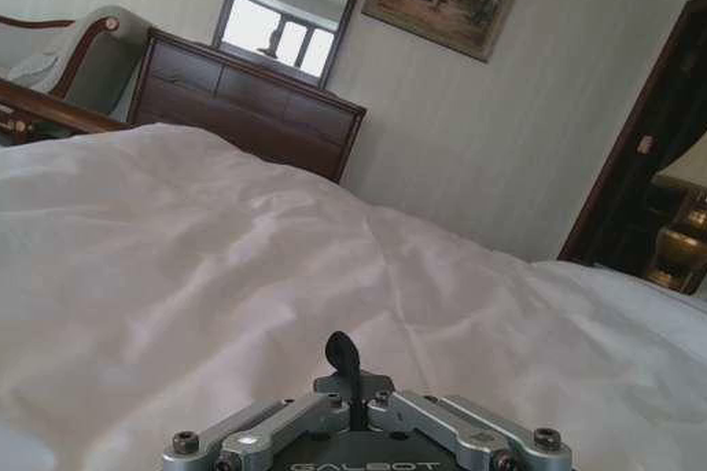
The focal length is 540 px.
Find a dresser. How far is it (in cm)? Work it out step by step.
Location: (287, 122)
Endpoints: (140, 75), (354, 136)
Size in the image = sqrt((354 - 140)**2 + (136 - 75)**2) = 223 px
True size ~ 112.6 cm
Depth = focal length * true size / size in the image = 540 * 112.6 / 223 = 272.7 cm
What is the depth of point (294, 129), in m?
2.81
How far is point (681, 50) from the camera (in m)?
3.09
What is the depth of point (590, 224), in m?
3.35
